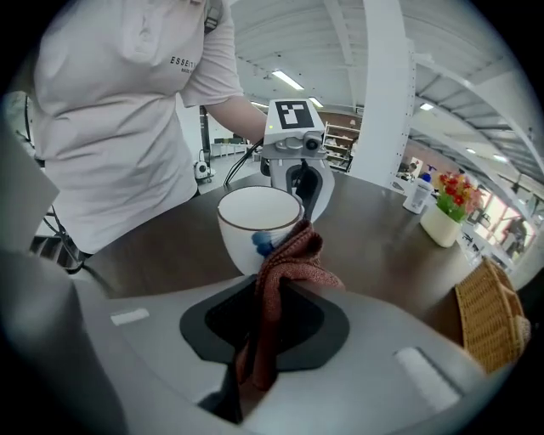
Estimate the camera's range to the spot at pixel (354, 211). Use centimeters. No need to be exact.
29
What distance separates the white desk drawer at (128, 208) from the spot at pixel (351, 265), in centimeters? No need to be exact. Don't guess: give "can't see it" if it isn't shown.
can't see it
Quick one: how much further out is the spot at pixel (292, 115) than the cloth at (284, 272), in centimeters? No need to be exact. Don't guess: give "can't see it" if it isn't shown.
6
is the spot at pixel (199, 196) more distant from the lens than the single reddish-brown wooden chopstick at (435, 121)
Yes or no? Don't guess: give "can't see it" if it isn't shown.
can't see it
